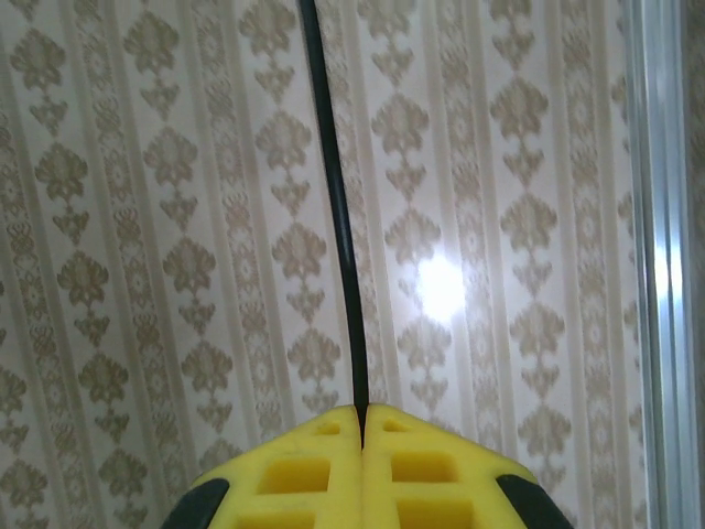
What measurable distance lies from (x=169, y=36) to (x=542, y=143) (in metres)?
0.464

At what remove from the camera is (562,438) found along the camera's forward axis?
0.552m

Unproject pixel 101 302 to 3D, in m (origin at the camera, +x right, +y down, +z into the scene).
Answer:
(-0.328, 0.049, 0.550)

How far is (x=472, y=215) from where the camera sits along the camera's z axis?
52.2 cm

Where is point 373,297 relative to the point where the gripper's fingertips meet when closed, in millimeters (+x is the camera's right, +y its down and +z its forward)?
(22, 5, 445)

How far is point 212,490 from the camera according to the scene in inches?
2.42

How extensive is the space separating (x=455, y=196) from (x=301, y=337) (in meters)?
0.260

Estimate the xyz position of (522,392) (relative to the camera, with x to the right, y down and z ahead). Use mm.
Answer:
(213, 164, 546)

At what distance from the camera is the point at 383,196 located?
523 millimetres

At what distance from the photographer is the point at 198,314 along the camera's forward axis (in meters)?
0.548

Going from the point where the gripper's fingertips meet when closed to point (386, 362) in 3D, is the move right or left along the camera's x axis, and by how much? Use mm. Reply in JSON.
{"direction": "right", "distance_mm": 37}

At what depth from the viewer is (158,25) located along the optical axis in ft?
1.666

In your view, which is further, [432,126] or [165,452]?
[165,452]

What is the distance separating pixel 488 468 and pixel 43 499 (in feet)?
2.454

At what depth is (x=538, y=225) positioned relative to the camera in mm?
521

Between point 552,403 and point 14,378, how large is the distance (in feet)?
2.318

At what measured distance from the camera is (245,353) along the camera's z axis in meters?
0.552

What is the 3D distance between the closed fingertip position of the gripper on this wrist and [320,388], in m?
0.480

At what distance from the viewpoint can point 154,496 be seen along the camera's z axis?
580 mm

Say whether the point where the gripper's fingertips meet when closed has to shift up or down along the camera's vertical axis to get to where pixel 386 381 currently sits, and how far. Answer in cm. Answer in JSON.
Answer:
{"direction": "down", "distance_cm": 11.5}

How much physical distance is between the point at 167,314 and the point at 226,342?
0.083 m

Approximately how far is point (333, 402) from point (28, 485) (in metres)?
0.439

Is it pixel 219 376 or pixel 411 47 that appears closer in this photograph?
pixel 411 47

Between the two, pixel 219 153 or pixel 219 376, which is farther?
pixel 219 376

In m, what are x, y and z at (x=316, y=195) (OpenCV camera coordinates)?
(-0.048, -0.084, 0.525)
